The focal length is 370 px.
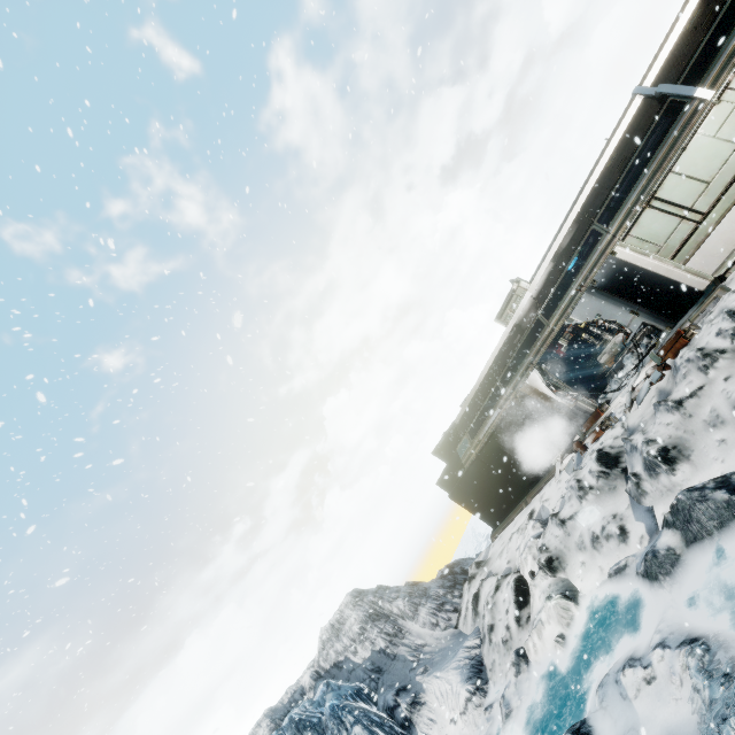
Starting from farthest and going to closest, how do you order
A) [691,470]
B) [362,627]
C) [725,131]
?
[362,627], [725,131], [691,470]

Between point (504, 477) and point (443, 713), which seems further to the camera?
point (504, 477)

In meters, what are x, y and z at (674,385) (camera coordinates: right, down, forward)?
(8.08, 0.47, 9.66)

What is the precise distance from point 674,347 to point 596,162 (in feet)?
32.4

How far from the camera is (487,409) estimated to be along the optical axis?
80.1 ft

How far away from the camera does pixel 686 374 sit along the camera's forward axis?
904cm

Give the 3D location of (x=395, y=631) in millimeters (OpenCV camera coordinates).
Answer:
(1347, 12618, 17594)

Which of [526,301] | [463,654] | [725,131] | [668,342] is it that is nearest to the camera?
[725,131]

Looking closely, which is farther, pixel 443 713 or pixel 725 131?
pixel 443 713

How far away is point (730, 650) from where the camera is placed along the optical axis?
541 centimetres

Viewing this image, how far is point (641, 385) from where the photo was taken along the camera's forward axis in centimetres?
1125

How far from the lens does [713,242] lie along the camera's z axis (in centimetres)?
1015

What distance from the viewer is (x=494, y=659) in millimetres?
12219

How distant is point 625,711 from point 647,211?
11889 mm

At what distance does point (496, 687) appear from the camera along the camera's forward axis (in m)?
11.6

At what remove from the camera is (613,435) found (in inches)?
458

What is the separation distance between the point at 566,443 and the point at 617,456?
12.1 feet

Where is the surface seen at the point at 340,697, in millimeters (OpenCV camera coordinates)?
(-1164, 14235, 15844)

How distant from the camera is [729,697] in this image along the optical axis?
15.9ft

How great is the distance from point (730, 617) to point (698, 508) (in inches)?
71.7

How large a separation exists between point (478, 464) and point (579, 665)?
30.7 feet

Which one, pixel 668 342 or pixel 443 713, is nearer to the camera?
pixel 668 342

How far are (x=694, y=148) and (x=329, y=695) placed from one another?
23660 mm
